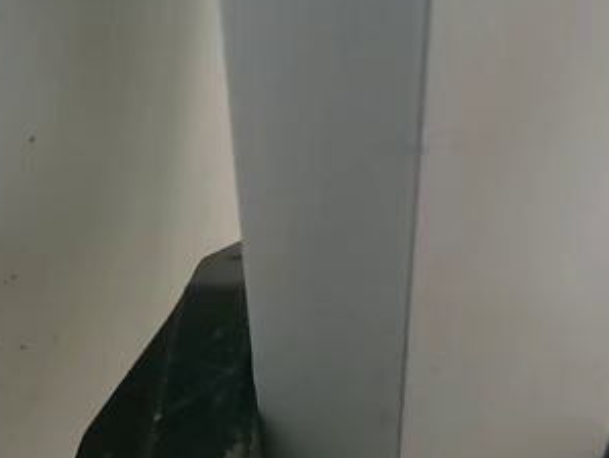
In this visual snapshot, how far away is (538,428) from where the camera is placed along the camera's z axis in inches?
2.34

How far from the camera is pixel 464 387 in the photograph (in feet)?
0.19

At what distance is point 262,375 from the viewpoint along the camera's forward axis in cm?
6.2

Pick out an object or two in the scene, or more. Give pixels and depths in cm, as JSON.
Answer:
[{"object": "strip", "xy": [493, 109], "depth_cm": 4.9}]

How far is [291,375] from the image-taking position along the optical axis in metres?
0.06

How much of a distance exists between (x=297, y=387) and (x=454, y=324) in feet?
0.04

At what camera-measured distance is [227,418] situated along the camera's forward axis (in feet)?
0.20

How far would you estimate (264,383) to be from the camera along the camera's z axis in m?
0.06

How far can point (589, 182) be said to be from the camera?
51 mm

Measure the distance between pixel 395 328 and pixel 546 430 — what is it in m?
0.01

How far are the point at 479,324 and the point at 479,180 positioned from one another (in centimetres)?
1.0

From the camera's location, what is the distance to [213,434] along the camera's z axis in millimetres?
61

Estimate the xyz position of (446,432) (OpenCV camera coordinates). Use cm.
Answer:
(1.0, 1.5, 5.9)

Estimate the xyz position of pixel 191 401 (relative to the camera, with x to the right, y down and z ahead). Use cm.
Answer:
(-0.9, 1.3, 6.4)
